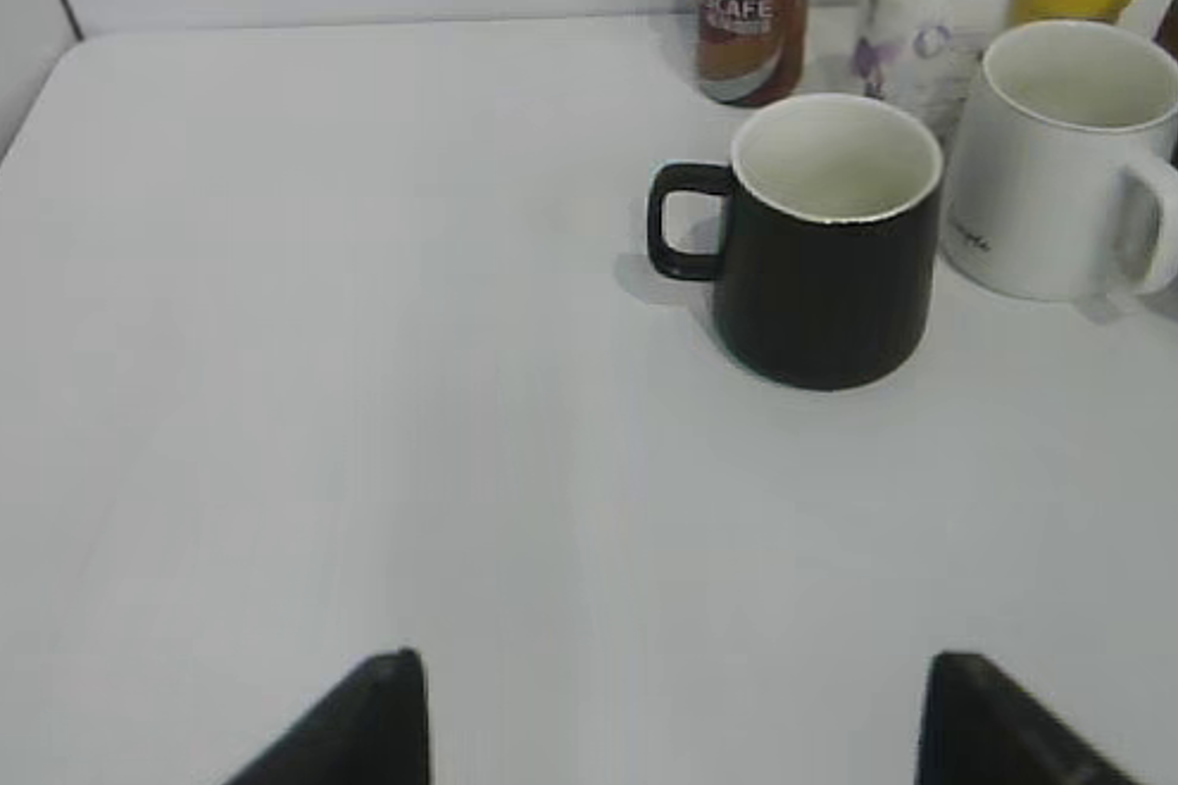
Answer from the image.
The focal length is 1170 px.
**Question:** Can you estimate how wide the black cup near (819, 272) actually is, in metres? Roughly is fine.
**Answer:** About 0.11 metres.

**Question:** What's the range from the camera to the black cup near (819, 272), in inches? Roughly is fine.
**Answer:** About 17 inches.

